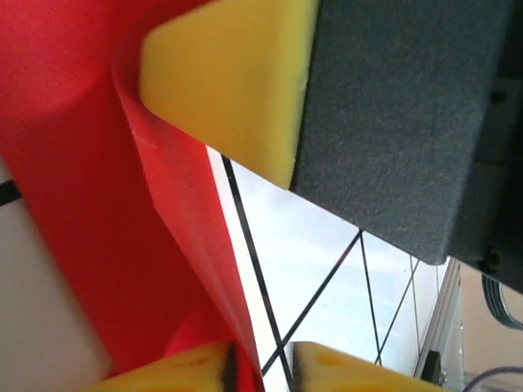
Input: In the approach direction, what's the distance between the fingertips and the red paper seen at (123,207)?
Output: approximately 1.6 centimetres
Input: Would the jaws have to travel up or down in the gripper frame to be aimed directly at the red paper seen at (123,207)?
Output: up
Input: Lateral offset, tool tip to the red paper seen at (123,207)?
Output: 3.5 centimetres to the left
